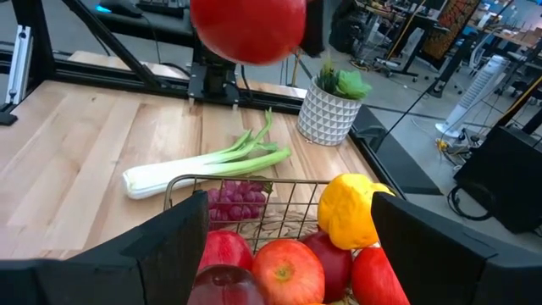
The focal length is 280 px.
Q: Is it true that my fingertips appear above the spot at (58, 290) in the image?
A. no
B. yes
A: B. yes
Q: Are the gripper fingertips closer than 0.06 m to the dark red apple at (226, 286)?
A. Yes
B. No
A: B. No
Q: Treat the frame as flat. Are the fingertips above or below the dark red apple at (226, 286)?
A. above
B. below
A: A. above
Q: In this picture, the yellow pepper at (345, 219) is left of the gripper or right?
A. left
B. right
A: B. right
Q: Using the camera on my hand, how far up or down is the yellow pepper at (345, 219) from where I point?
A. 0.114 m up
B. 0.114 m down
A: B. 0.114 m down
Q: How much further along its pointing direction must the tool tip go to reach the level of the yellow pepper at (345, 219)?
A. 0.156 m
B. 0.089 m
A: A. 0.156 m
